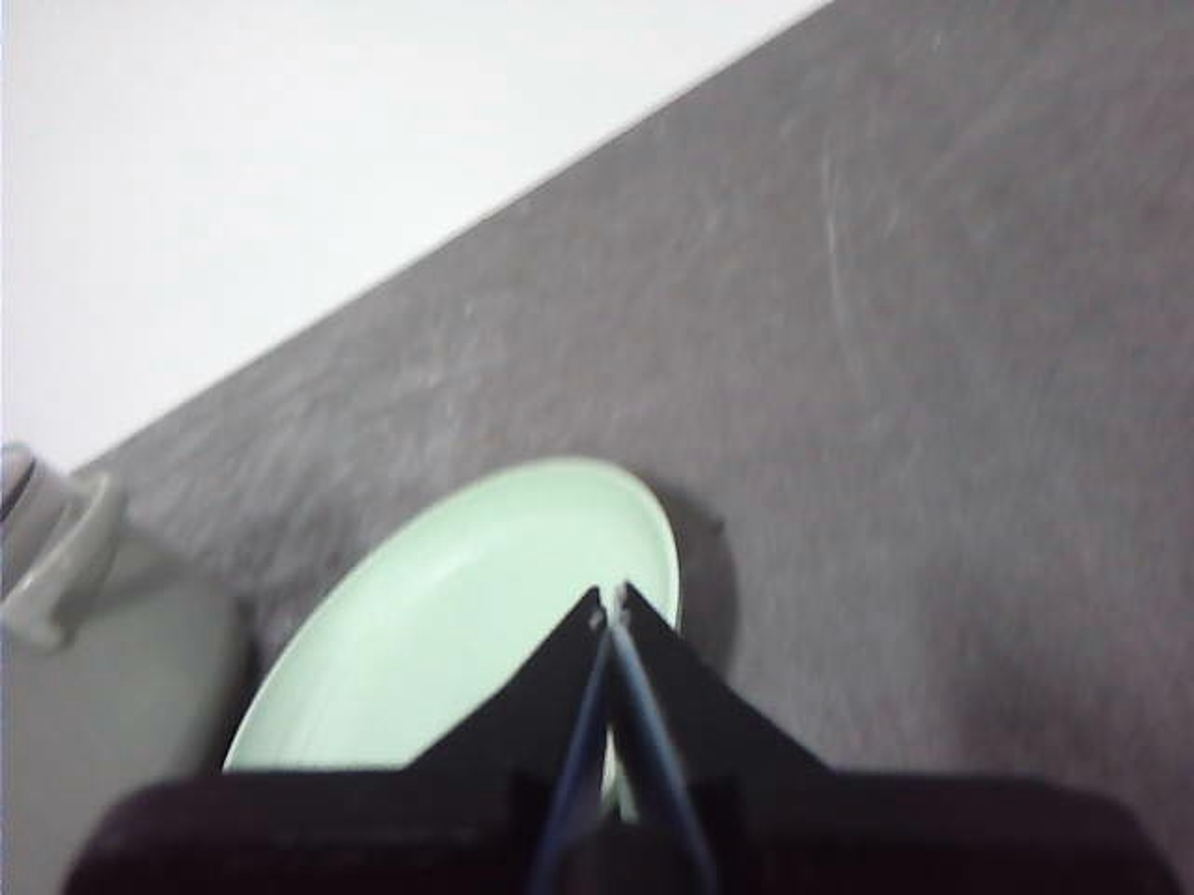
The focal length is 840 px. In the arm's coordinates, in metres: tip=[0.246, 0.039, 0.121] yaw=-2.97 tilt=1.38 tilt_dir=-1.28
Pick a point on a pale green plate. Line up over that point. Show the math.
Pale green plate: at (433, 623)
Going straight down, the gripper lands: below the image
Gap right in the image ≈ -0.149 m
Gap up in the image ≈ 0.155 m
Image right, in the arm's axes = (cos(yaw), sin(yaw)) = (cos(-2.97), sin(-2.97)) = (-0.985, -0.171)
Image up, in the arm's axes = (-sin(yaw), cos(yaw)) = (0.171, -0.985)
Move = gap right · image right + gap up · image up = -0.149 · (-0.985, -0.171) + 0.155 · (0.171, -0.985) = (0.173, -0.127) m
Goal = tip + move = (0.246, 0.039) + (0.173, -0.127) = (0.419, -0.088) m
Distance to move = √(0.173² + (-0.127)²) = 0.215 m
Lined up already (within 0.02 m)? 0.215 ≥ 0.02, so no
